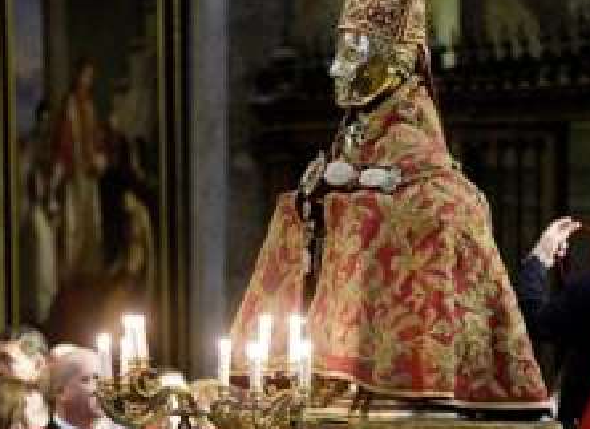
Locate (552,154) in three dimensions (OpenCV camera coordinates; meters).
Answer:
(1.24, -0.29, 27.00)

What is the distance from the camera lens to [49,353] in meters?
22.4

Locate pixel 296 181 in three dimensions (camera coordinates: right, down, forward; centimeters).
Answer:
(1, -17, 2914)

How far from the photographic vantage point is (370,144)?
46.4 ft

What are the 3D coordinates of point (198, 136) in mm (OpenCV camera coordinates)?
(-516, -420, 29943)

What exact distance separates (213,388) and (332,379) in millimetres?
400

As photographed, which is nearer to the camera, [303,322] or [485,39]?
[303,322]

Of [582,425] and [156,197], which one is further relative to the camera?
[156,197]

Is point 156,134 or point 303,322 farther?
point 156,134

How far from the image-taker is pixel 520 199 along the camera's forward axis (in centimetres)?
2724

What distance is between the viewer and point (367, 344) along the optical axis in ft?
45.0

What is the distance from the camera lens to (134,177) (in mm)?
30405

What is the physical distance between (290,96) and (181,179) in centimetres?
101

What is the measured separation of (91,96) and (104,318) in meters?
1.23

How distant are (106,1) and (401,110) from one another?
1648 centimetres

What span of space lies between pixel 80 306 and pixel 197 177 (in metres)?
1.50

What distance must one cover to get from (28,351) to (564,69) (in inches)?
207

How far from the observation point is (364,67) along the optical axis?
14144mm

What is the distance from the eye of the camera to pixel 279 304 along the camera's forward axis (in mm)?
14253

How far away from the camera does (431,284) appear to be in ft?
44.9

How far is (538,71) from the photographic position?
1066 inches
